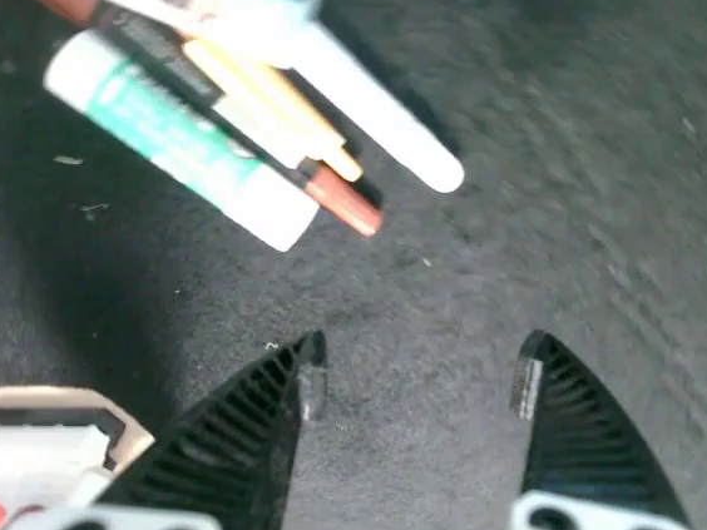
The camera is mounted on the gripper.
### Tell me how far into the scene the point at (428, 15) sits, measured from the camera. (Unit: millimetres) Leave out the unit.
161

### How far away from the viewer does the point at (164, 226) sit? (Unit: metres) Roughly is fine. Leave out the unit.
0.20

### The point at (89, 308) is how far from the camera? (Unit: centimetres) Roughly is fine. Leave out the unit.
22

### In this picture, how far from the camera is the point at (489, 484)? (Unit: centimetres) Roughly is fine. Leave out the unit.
27

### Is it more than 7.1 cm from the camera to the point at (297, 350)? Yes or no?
yes

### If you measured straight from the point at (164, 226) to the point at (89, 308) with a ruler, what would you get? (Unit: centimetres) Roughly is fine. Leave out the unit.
5

